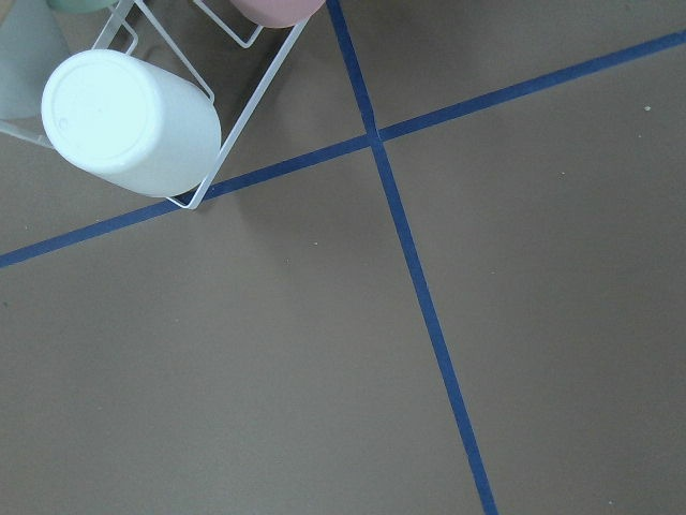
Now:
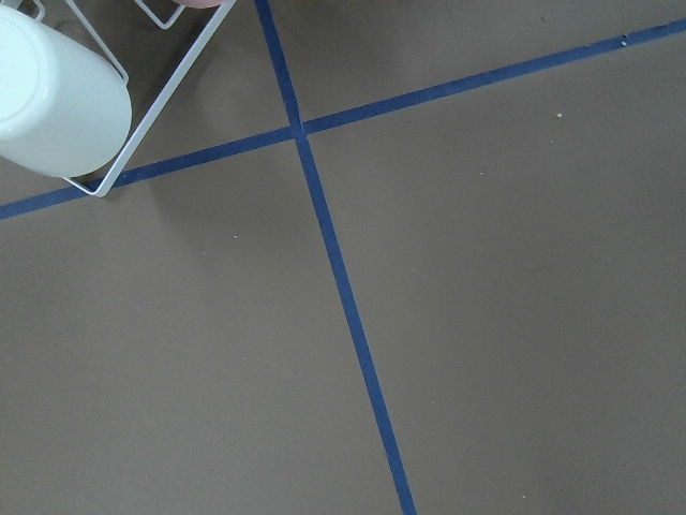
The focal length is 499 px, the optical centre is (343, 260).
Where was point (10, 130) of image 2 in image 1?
[123, 163]
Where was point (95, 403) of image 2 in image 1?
[193, 399]
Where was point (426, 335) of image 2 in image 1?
[506, 337]
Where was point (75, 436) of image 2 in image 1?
[176, 428]
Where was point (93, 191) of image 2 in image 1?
[186, 205]
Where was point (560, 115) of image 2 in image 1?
[647, 108]
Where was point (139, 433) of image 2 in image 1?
[232, 428]
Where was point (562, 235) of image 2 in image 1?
[651, 234]
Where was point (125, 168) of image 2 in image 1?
[214, 182]
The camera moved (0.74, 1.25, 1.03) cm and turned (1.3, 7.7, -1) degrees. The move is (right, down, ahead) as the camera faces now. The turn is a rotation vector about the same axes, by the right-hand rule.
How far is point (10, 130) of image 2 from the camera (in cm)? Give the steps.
In image 1: (123, 163)
Lens distortion: small
Without the rotation = (123, 163) rotated by (-1.3, -7.7, 1) degrees = (40, 163)
Disparity in y = 163 - 130 = 33 px
Pixels from centre = 163 - 260 = -97 px
Depth = (focal length · move down - pixels from centre · move ahead) / disparity = (499 · 1.25 - (-97) · 1.03) / 33 = (623.75 - (-99.91)) / 33 = 723.66 / 33 = 21.9 cm
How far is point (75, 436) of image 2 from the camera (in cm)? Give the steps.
In image 1: (176, 428)
Lens distortion: small
Without the rotation = (176, 428) rotated by (-1.3, -7.7, 1) degrees = (92, 447)
Disparity in x = 92 - 75 = 17 px
Pixels from centre = 92 - 343 = -251 px
Depth = (focal length · move right - pixels from centre · move ahead) / disparity = (499 · 0.74 - (-251) · 1.03) / 17 = (369.26 - (-258.53)) / 17 = 627.79 / 17 = 36.9 cm
